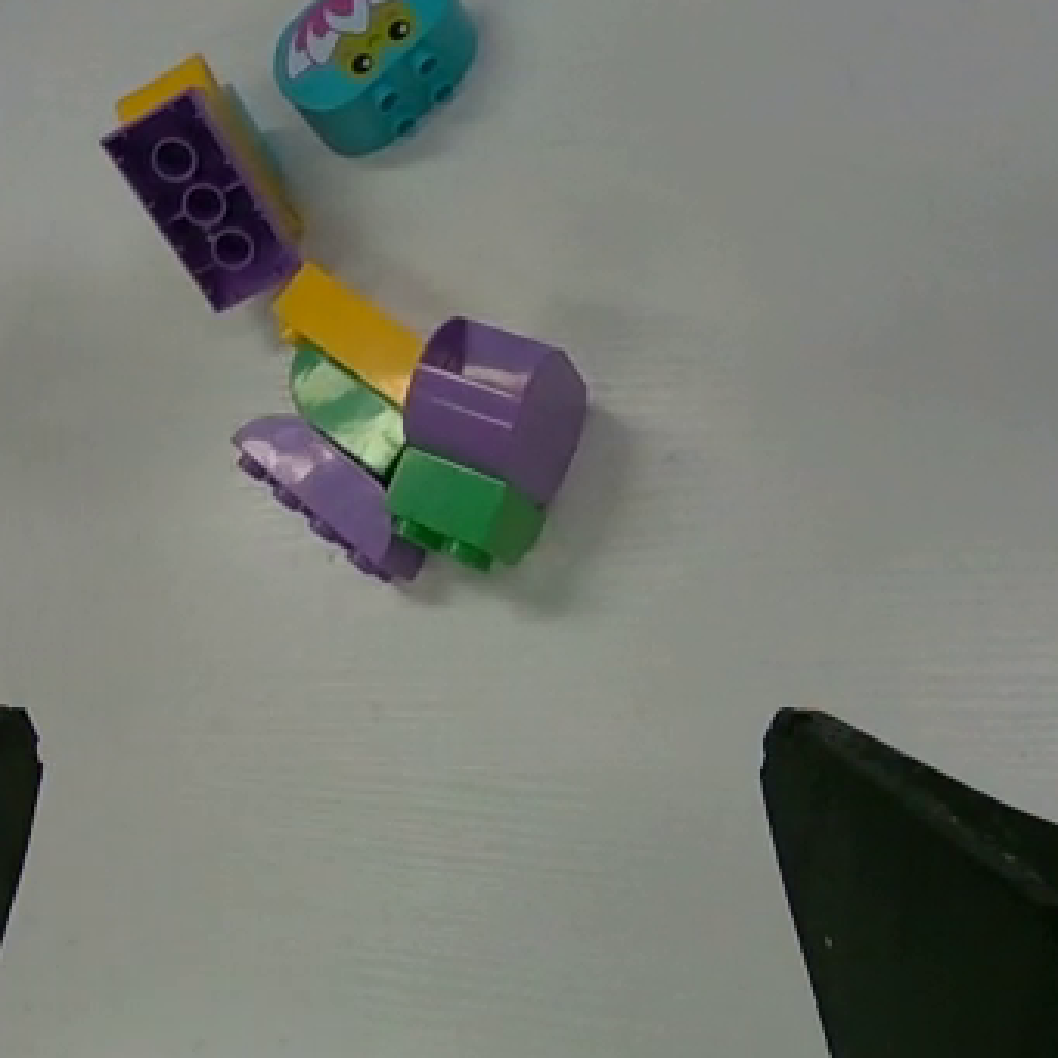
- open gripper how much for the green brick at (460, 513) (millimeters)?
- 24 millimetres
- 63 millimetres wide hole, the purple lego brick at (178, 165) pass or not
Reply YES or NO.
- YES
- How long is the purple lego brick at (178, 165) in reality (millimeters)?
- 61 millimetres
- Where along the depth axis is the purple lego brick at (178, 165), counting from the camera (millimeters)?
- 364 millimetres
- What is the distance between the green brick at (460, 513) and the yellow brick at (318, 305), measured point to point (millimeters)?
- 85 millimetres
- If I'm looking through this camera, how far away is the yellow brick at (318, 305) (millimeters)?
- 365 millimetres
